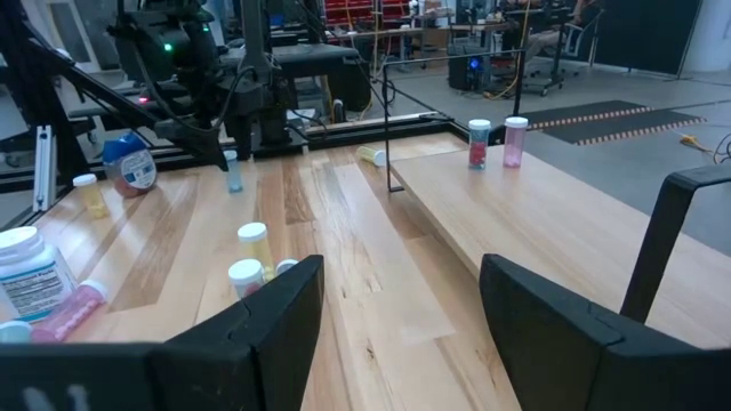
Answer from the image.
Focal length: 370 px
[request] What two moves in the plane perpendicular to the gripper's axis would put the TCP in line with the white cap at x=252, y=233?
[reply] 12.2 cm to the left and 9.0 cm down
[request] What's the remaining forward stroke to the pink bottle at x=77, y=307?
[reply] 19.4 cm
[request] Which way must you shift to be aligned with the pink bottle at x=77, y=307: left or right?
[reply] left
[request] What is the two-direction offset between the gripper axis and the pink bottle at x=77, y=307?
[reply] 29.0 cm to the left and 15.5 cm down
